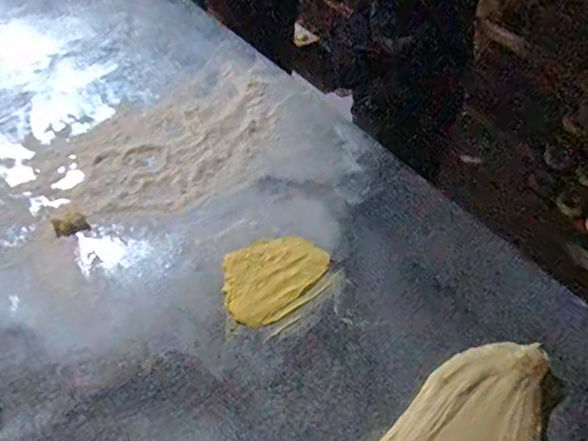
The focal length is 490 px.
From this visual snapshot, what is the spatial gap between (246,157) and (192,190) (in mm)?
101

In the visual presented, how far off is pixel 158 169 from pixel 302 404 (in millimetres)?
386

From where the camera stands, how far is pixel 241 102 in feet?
2.643

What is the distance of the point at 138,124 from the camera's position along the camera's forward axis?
74.9 centimetres

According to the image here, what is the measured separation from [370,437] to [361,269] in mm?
203

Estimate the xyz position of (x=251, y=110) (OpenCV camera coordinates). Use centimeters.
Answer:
(-7.0, -18.0, 79.5)

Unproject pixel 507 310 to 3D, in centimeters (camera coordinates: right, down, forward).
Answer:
(27.0, 11.4, 61.3)

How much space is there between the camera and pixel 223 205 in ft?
2.166

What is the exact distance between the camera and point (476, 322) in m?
0.595

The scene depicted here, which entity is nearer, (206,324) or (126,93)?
(206,324)

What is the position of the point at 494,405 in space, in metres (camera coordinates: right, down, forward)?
(0.210, 0.193, 0.507)

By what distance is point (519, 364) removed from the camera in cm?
53.5

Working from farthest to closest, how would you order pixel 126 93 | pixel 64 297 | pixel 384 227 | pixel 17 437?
1. pixel 126 93
2. pixel 384 227
3. pixel 64 297
4. pixel 17 437

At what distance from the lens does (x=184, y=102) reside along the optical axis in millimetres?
792

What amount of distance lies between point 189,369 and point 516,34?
738 mm

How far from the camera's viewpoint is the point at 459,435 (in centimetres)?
48.7

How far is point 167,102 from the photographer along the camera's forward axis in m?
0.792

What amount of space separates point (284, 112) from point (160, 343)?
1.445ft

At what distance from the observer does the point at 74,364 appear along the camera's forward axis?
0.510 m

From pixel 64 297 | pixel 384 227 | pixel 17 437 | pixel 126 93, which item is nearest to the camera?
pixel 17 437

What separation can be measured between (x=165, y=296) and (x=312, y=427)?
0.730ft

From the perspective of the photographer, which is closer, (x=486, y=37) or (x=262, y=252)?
(x=262, y=252)

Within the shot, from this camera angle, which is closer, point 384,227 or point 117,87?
point 384,227
